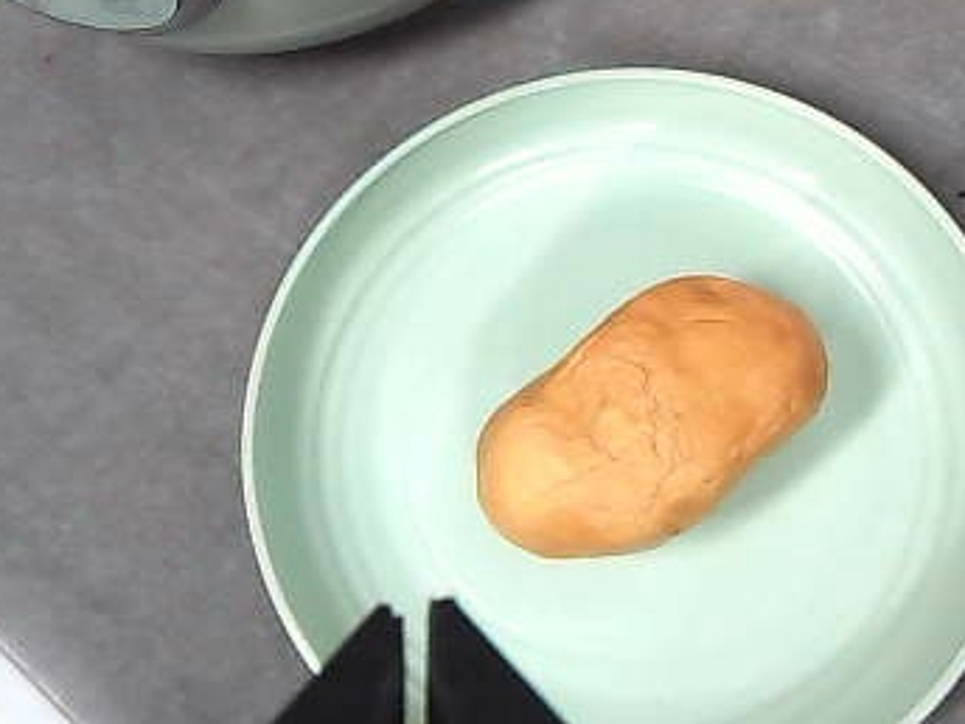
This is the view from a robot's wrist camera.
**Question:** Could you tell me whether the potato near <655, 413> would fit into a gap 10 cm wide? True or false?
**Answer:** true

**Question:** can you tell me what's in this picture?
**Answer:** a brownish, potato-like lump sits on a pale green plate on a grey surface, with dark gripper tips at the bottom edge and part of another greenish object at the top.

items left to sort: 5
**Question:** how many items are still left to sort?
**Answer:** 5 items

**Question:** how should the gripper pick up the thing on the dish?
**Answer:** close gently around its narrower middle and lift slowly so it doesn't roll or slip.

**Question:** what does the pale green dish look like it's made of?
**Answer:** probably plastic

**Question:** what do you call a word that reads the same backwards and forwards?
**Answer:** a palindrome

